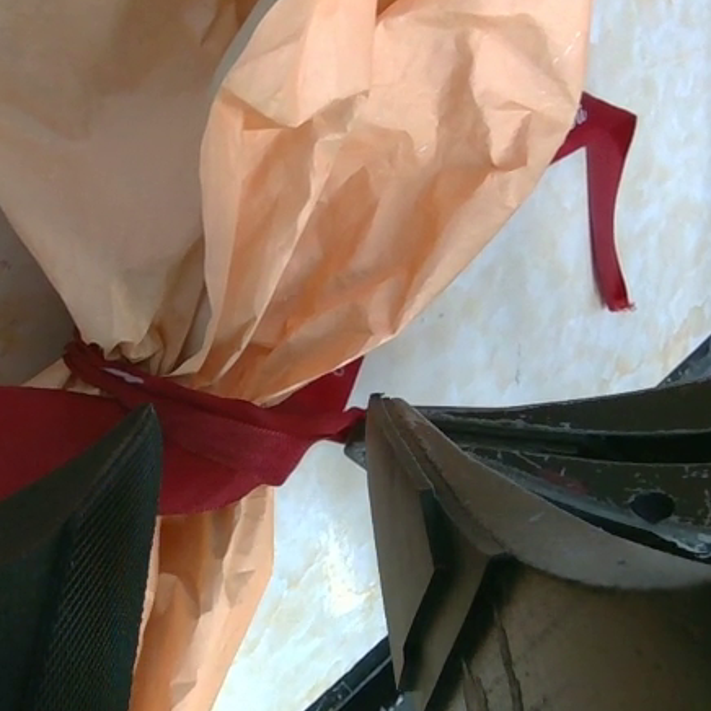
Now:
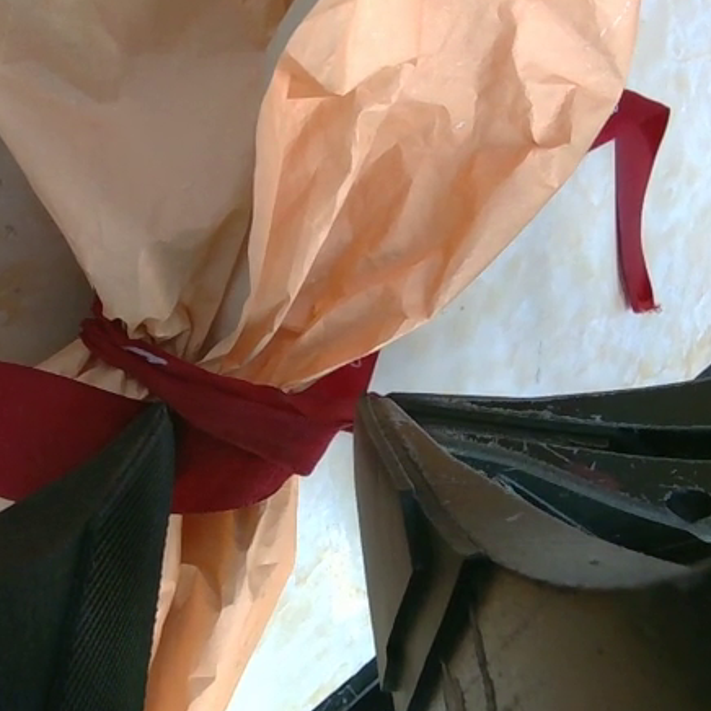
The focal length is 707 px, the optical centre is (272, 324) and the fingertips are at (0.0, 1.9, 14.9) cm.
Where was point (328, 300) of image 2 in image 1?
[299, 317]
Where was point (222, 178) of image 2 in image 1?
[187, 207]
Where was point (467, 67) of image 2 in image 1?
[427, 95]
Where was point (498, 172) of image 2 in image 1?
[459, 193]
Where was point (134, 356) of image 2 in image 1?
[112, 376]
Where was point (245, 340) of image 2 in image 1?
[214, 358]
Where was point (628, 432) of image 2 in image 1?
[595, 439]
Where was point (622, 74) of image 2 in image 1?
[575, 97]
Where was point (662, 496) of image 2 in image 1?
[627, 499]
